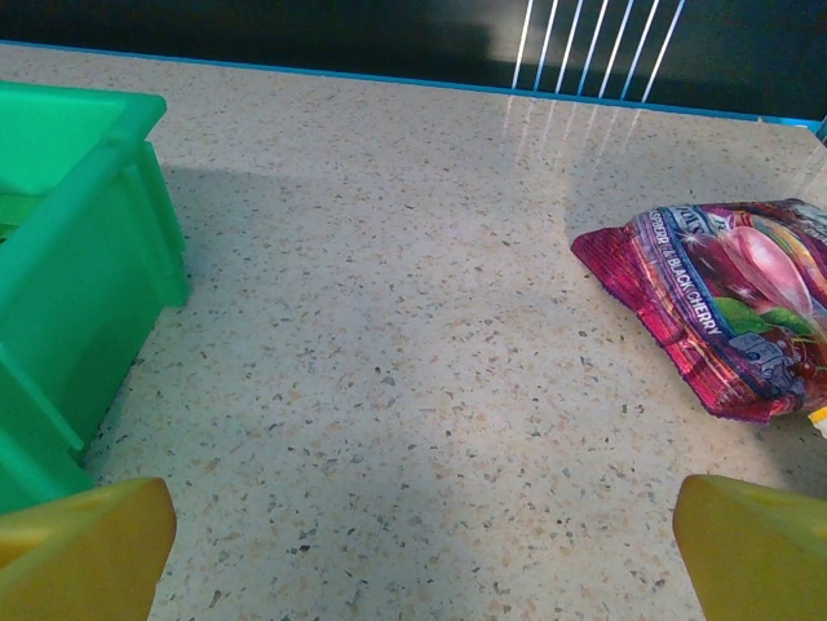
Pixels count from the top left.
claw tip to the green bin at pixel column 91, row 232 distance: 13.2 centimeters
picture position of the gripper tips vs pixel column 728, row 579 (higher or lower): higher
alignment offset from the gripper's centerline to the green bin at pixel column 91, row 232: 10.1 centimeters left and 2.7 centimeters up
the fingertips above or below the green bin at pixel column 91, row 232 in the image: below
